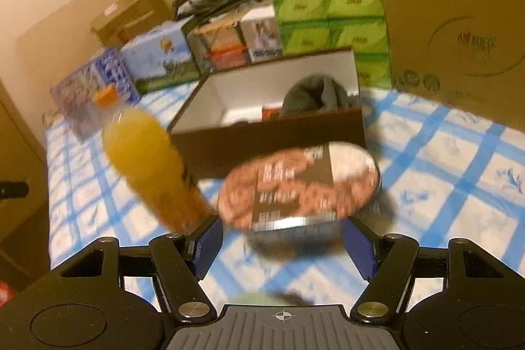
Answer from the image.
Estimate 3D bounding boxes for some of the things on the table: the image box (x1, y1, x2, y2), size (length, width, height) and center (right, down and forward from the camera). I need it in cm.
1. oval food tin: [218, 142, 381, 243], [20.5, 12.6, 8.5], [5.5, 4.1, 41.0] cm

